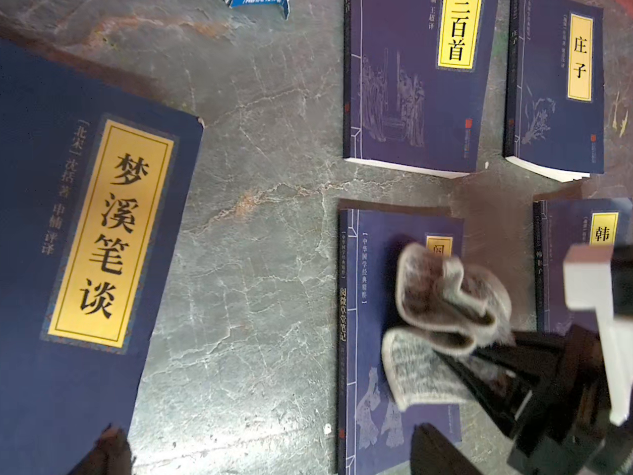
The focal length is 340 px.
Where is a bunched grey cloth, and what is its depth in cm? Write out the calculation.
Position in the image: (441, 306)
Endpoints: (435, 403), (462, 263)
Apparent size = sqrt((462 - 435)^2 + (403 - 263)^2) = 143 px
Actual size: about 11.4 cm
Distance from the camera = focal length * actual size / apparent size = 340 * 11.4 / 143 = 27.1 cm
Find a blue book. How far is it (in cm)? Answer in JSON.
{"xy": [361, 370], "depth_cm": 25.2}
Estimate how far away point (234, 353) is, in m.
0.212
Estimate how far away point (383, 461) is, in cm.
26.3
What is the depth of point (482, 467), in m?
0.341
